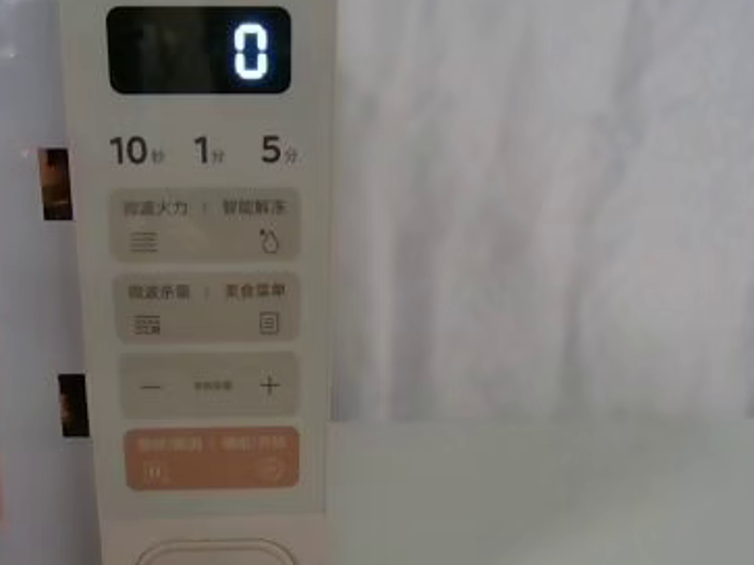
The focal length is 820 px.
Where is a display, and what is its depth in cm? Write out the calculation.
Location: (167, 50)
Edge pixels: (109, 49), (289, 49)
Size in pixels = 289 - 109 = 180 px
True size ~ 5.2 cm
Distance from the camera = focal length * true size / size in pixels = 820 * 5.2 / 180 = 23.7 cm
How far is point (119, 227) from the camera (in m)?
0.250
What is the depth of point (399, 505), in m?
0.422
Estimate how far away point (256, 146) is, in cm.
24.5
